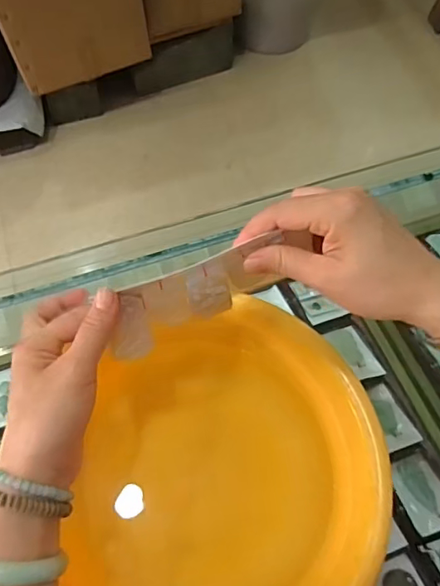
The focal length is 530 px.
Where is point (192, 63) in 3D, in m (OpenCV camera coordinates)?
(-0.097, -0.778, 1.763)

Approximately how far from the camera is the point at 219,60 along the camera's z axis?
6.017ft

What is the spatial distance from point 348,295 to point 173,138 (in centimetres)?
152.6

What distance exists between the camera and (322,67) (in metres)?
1.885

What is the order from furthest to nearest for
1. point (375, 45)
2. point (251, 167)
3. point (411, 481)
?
point (375, 45), point (251, 167), point (411, 481)

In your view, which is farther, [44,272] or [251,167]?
[251,167]

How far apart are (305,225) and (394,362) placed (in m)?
0.387

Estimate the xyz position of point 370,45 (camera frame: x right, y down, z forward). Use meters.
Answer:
(0.549, -0.911, 1.933)

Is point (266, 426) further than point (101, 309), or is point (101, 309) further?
point (266, 426)

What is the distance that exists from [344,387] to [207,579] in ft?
0.625

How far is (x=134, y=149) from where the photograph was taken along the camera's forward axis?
1708 mm

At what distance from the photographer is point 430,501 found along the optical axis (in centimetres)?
56.5

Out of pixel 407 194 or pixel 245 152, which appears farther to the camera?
pixel 245 152

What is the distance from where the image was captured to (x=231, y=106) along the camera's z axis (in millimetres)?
1814

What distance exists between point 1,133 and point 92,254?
0.517 m

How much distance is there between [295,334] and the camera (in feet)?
1.506

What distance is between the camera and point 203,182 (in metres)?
1.697

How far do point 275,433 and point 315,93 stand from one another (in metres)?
1.602

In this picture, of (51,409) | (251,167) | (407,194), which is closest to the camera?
(51,409)

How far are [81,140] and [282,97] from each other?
705 mm

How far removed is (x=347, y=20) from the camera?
6.438 ft

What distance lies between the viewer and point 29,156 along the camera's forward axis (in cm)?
168.1

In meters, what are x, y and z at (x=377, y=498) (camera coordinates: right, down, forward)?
(0.118, 0.155, 0.405)
